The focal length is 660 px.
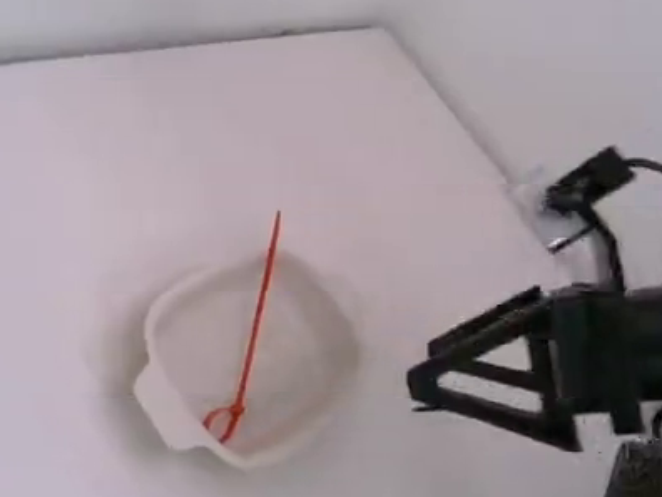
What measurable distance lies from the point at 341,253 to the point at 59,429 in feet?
1.12

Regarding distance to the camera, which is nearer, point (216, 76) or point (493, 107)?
point (216, 76)

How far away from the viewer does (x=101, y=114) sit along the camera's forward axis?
22.45 inches

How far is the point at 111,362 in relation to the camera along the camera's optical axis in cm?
45.1

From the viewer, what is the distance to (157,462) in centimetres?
43.4

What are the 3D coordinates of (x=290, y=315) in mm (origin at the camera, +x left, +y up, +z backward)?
(37, -59, -574)

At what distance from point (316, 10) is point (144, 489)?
0.65 m

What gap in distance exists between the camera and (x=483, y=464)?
0.63m

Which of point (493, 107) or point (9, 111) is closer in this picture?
point (9, 111)

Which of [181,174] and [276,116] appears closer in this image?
[181,174]

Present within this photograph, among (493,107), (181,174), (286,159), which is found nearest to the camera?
(181,174)

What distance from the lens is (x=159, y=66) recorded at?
0.65 metres

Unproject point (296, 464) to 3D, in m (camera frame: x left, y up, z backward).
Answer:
(0.027, -0.165, -0.500)

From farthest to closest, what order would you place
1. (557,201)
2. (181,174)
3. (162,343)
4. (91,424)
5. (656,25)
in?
(656,25) > (181,174) > (162,343) > (91,424) > (557,201)

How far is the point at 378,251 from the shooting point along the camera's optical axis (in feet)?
2.33

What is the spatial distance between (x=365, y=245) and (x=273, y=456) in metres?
0.29

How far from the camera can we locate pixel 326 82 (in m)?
0.83

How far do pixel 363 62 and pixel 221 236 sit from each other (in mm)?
452

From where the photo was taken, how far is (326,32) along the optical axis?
0.91 meters

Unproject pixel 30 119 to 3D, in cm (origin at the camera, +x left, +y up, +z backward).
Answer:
(24.7, 10.6, -52.0)

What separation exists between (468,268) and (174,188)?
0.39 m

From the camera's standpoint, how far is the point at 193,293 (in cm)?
49.6

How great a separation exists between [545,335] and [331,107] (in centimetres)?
56.6
